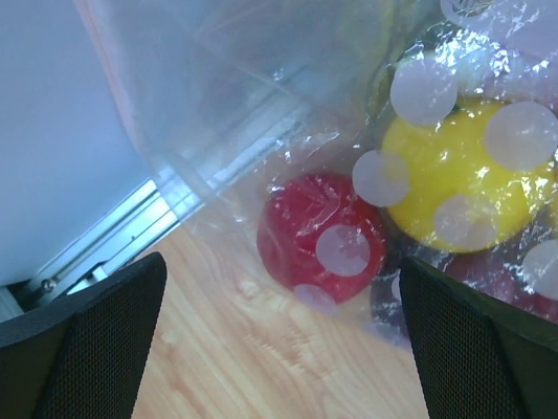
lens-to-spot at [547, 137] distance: 15.3 centimeters.
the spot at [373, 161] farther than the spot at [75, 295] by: 7.8 centimeters.
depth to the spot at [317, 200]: 19.9 centimeters.
